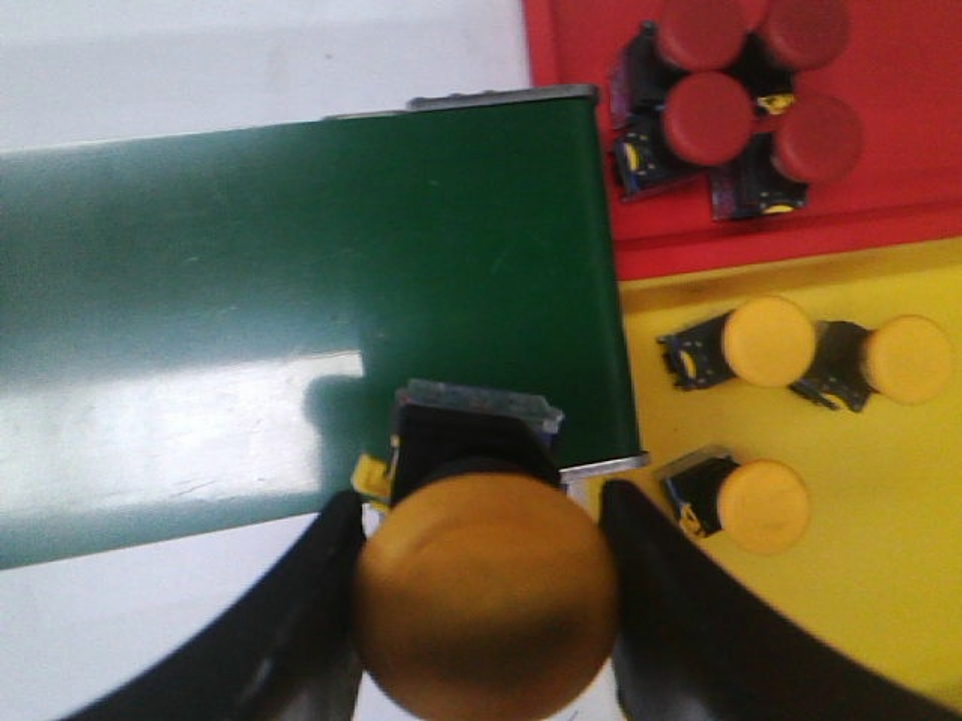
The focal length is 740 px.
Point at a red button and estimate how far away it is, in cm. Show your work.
Position in the image: (707, 119)
Edges: (707, 72), (707, 165)
Size in pixels = 165 - 72 = 93 px
Physical size ~ 3.7 cm
Depth = focal length * physical size / size in pixels = 740 * 3.7 / 93 = 29.4 cm
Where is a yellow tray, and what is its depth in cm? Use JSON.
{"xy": [869, 579], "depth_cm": 37.6}
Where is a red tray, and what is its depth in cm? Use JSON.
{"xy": [896, 74], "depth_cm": 39.9}
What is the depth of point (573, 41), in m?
0.37
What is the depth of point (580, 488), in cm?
35.4
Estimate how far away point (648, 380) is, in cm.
36.6
